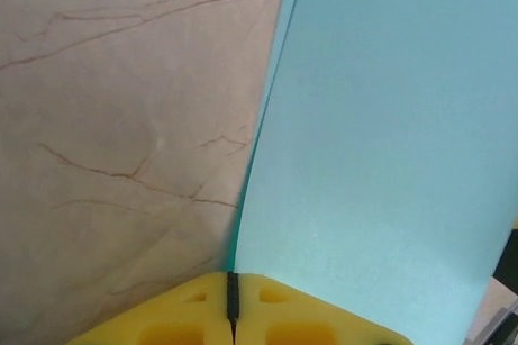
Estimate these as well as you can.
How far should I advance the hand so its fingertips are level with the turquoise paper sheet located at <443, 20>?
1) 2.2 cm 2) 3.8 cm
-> 2) 3.8 cm
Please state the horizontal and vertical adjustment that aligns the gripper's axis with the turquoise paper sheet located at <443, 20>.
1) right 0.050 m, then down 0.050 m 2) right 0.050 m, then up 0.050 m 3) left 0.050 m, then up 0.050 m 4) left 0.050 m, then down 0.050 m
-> 2) right 0.050 m, then up 0.050 m
